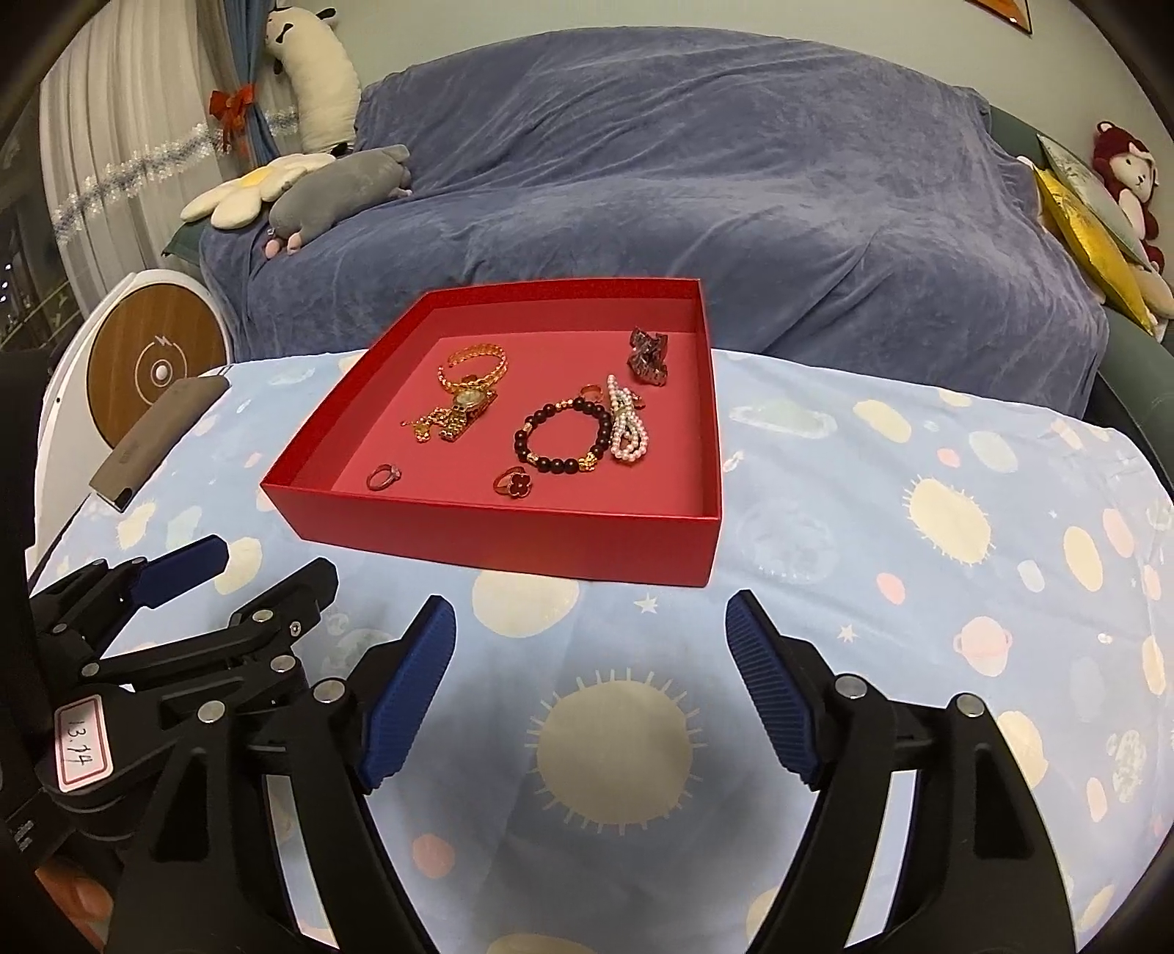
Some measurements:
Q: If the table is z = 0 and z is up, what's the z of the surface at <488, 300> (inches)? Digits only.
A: 1.2
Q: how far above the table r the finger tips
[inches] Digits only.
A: 2.6
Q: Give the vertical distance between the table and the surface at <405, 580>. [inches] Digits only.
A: 0.0
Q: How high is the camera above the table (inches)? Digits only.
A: 7.2
